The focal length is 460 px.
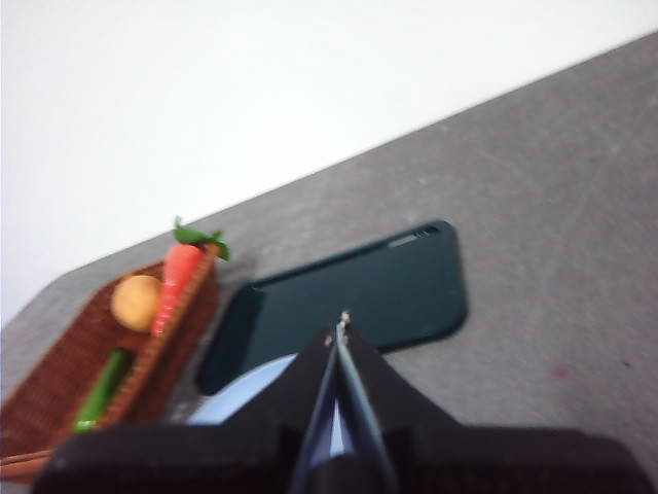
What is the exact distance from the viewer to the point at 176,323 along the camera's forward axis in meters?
0.454

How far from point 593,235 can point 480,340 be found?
132 millimetres

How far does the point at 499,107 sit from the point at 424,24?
158mm

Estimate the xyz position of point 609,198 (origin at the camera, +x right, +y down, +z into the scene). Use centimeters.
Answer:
(23.5, -4.1, 40.2)

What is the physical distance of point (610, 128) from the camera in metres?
0.490

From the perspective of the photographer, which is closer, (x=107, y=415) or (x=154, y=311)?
(x=107, y=415)

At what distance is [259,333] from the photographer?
47.5 centimetres

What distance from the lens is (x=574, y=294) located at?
33.7 cm

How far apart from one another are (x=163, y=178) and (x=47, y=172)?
217mm

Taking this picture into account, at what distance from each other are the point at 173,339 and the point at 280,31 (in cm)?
46.6

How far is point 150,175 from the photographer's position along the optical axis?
83.4cm

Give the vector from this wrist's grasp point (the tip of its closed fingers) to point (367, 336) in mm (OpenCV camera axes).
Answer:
(25, 47, 272)

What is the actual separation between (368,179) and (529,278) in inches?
13.45

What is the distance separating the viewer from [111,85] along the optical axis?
2.458ft

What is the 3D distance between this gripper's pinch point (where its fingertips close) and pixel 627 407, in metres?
0.217

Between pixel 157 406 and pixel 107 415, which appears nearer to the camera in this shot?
pixel 107 415

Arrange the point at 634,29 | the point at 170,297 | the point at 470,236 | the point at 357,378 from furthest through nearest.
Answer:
the point at 634,29
the point at 170,297
the point at 470,236
the point at 357,378

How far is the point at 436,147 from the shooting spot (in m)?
0.651

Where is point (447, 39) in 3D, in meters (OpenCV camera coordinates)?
(0.157, -0.292, 0.661)

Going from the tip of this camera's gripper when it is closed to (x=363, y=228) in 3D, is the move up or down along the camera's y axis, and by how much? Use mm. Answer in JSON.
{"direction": "up", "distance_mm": 50}

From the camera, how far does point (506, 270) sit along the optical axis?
38.9 centimetres

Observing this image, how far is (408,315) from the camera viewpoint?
39.2 centimetres

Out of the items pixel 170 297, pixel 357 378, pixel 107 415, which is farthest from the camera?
pixel 170 297

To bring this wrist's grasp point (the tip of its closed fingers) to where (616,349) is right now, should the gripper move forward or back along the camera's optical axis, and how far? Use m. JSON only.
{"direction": "forward", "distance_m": 0.165}

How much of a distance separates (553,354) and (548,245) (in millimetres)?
116

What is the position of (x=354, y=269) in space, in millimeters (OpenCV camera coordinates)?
(18, 25, 491)

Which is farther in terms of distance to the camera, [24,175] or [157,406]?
[24,175]
